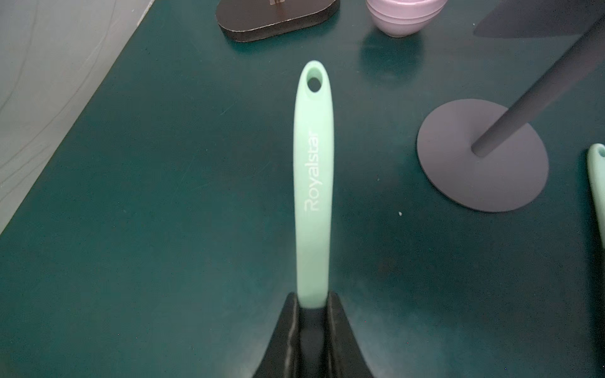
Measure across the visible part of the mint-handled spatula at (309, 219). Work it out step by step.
Real size ≈ 1.2 cm
Edges: (295, 219), (331, 219)
Size in the image = 331 - 295 = 36 px
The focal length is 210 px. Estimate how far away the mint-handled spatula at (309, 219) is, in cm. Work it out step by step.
Distance = focal length × real size / size in the image = 210 × 1.2 / 36 = 7.0 cm
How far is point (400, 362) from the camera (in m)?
0.194
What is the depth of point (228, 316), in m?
0.224
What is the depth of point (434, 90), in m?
0.290
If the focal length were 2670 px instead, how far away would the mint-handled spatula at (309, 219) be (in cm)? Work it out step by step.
Distance = focal length × real size / size in the image = 2670 × 1.2 / 36 = 89.0 cm
